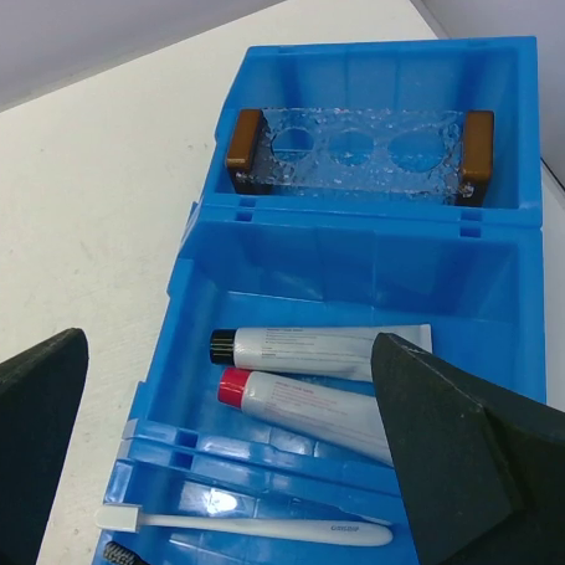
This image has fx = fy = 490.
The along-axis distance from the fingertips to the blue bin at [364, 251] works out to 13.6 centimeters.
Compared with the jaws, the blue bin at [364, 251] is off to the right.
